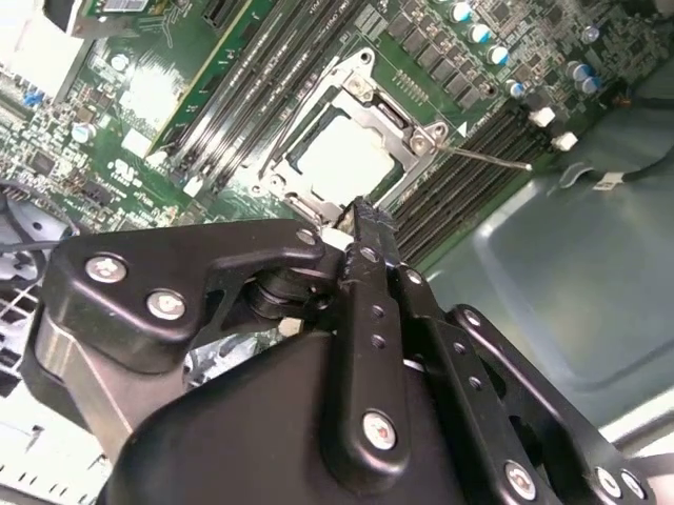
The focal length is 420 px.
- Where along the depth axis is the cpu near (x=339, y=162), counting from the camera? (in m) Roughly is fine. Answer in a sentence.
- The range from the camera to the cpu near (x=339, y=162) is 0.23 meters.
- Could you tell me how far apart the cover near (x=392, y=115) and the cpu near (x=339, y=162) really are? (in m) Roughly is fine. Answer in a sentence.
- The real-world distance between the cover near (x=392, y=115) and the cpu near (x=339, y=162) is approximately 0.04 meters.
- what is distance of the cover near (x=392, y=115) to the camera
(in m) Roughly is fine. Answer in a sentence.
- The picture puts the cover near (x=392, y=115) at a depth of 0.22 meters.
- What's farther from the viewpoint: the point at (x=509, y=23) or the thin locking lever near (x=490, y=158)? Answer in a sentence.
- Seen from the camera, of the point at (x=509, y=23) and the thin locking lever near (x=490, y=158) the further one is the thin locking lever near (x=490, y=158).
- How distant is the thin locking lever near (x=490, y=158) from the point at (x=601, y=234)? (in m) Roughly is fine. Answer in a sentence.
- As the crow flies, the point at (x=601, y=234) to the thin locking lever near (x=490, y=158) is 0.07 meters.
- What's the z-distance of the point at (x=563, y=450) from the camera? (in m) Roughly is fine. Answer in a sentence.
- The distance from the camera to the point at (x=563, y=450) is 0.09 meters.
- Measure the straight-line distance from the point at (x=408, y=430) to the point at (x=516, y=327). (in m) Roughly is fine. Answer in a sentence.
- The straight-line distance between the point at (x=408, y=430) and the point at (x=516, y=327) is 0.15 meters.
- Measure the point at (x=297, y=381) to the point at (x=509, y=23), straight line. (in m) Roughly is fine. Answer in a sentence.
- Measured in 3D, the distance from the point at (x=297, y=381) to the point at (x=509, y=23) is 0.21 meters.
